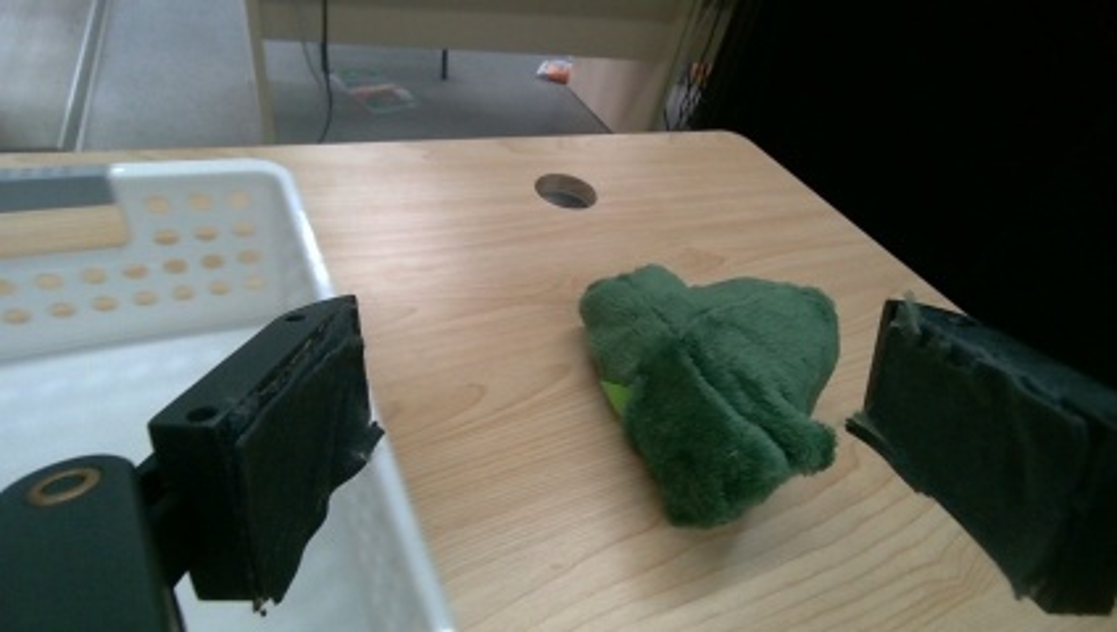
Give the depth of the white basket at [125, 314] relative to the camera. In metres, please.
about 0.256 metres
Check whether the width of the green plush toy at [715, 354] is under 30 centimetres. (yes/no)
yes
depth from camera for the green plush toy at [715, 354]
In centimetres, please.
about 24.6 centimetres
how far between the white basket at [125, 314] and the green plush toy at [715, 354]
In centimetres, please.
about 26.4 centimetres
